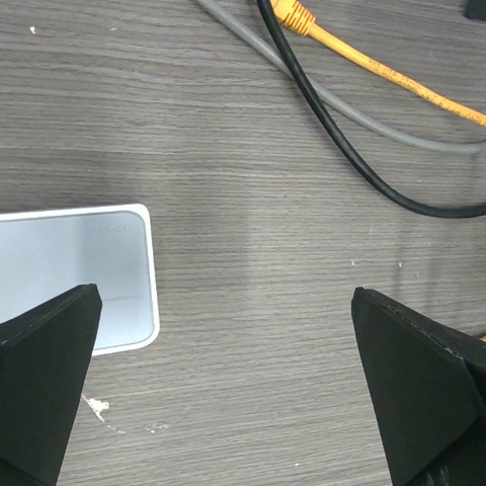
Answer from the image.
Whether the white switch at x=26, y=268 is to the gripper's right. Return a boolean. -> false
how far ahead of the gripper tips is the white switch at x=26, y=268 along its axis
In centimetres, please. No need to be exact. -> 3 centimetres
